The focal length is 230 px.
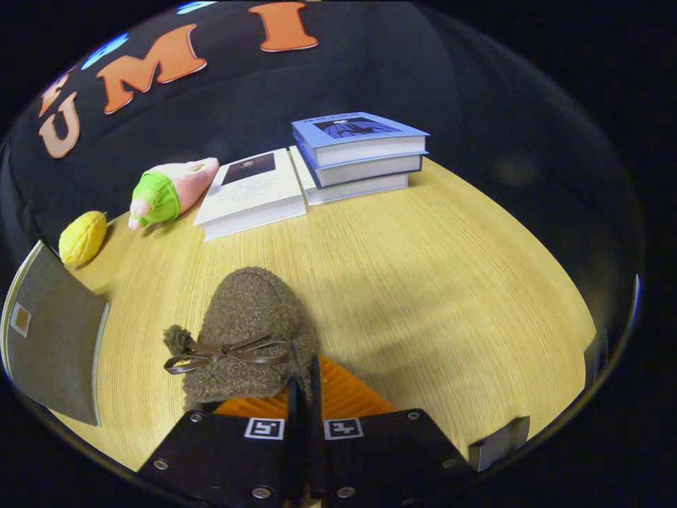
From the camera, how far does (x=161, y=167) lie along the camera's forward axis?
1.008 feet

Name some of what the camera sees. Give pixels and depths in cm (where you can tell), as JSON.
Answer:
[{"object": "white book", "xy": [250, 194], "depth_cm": 31.6}, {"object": "grey fabric storage box", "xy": [53, 339]}, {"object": "wooden table", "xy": [427, 282], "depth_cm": 22.1}, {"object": "yellow lemon-like toy", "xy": [82, 238]}, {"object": "brown fuzzy shoe", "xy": [250, 332]}]

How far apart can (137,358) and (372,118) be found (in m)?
0.56

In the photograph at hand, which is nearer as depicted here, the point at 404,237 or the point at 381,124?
the point at 404,237

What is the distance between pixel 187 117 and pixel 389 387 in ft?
2.58

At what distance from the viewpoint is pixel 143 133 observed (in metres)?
0.41

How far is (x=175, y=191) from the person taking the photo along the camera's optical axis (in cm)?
32.9

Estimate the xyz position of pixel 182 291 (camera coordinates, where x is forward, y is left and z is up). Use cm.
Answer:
(24.3, 19.8, -5.4)

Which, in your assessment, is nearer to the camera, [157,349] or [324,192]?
[157,349]

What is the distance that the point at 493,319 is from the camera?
0.18 meters

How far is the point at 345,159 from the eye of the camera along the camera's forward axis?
0.27m

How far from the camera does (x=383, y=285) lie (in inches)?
8.85

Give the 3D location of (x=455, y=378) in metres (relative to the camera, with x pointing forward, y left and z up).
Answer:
(0.143, -0.100, -0.111)

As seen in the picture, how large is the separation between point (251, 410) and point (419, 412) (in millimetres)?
72

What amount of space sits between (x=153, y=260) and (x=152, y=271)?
31 mm

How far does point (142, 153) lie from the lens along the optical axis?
452mm

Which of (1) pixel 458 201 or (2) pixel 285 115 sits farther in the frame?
(2) pixel 285 115

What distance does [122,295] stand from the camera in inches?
9.65
